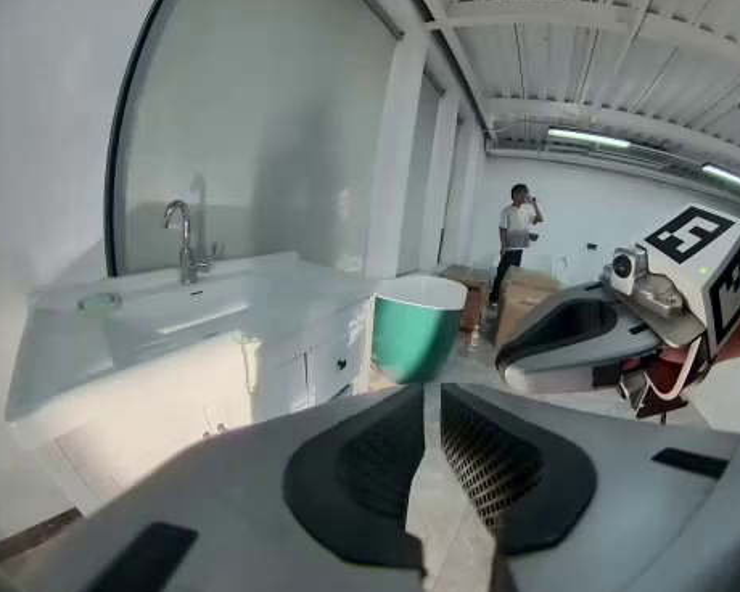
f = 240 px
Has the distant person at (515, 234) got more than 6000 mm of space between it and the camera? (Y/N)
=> N
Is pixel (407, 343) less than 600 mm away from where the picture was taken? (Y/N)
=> N
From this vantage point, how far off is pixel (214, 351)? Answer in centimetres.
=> I'd estimate 43.3 cm.
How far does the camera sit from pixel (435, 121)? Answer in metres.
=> 2.137 m, roughly.
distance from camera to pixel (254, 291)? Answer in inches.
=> Roughly 32.3 in.
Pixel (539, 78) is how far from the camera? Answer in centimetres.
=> I'd estimate 157.4 cm.
